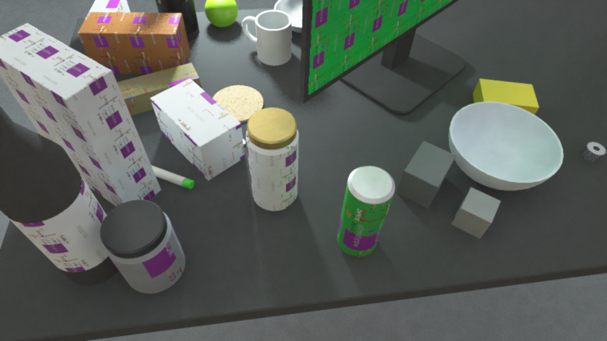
Query: how far away is the surface at (x=333, y=79) from the camera in this shot
(in inches) Reply in plain English.
Result: The depth is 24.7 inches.
Query: Could you estimate how far the mug @ (x=271, y=40) is from the camera in inches? Reply in plain English.
Result: Roughly 29.6 inches.
Query: Please tell me the depth of the monitor @ (x=365, y=36) as seen from the camera. (in inches) Reply in plain English.
Result: Maybe 24.4 inches.
Query: Next: depth of the surface at (x=207, y=249) minus depth of the jar @ (x=143, y=245). (in inches) Reply in plain English.
Result: The surface at (x=207, y=249) is 4.6 inches farther back.
Query: What's the depth of the box @ (x=78, y=112) in this frame in inches? Reply in plain English.
Result: I'd estimate 16.9 inches.
Query: Which object lies further away from the lens, the surface at (x=540, y=9) or the surface at (x=467, y=262)? Reply in plain English.
Result: The surface at (x=540, y=9) is further away.
Query: If I'm looking through this camera, how far away is the surface at (x=427, y=86) in inches? Reply in plain English.
Result: Roughly 29.8 inches from the viewpoint.
